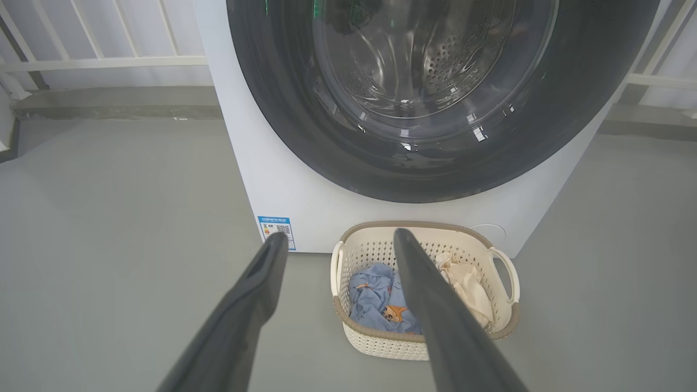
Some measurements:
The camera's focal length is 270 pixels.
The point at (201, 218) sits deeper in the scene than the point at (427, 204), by 216 mm.
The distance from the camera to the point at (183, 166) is 913 mm.
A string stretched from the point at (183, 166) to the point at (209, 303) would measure 557 mm.
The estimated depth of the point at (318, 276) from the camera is 593 mm.
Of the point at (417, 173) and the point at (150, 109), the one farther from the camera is the point at (150, 109).
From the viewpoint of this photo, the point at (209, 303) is 542 mm away.
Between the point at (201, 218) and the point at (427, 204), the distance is 591 mm.
